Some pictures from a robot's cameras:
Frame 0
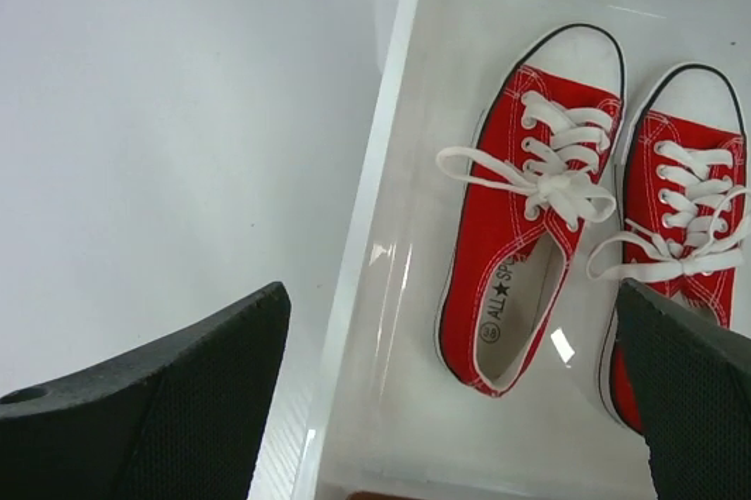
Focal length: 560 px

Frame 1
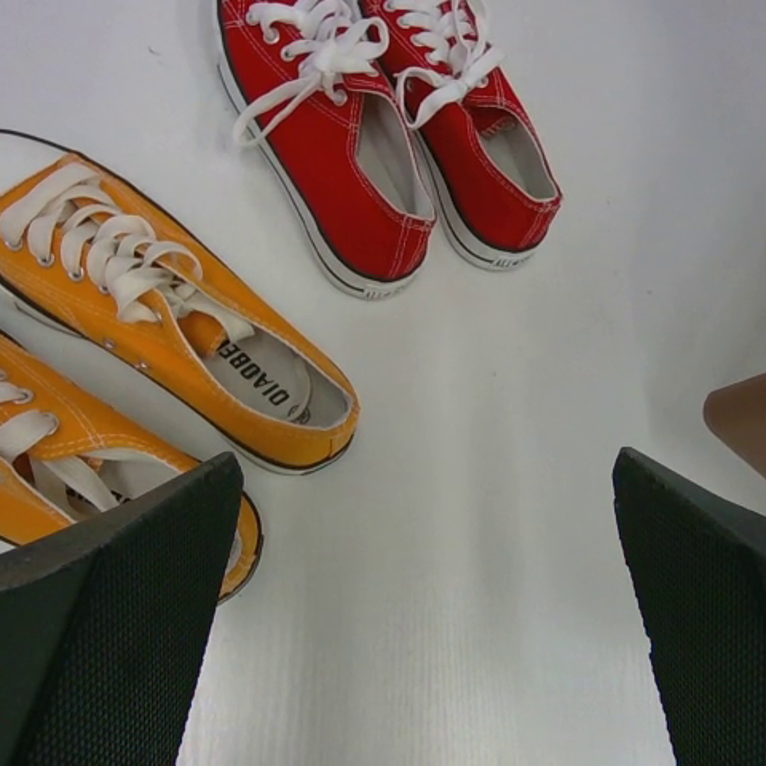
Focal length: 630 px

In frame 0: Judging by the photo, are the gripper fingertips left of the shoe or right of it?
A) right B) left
B
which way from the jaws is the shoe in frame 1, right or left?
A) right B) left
B
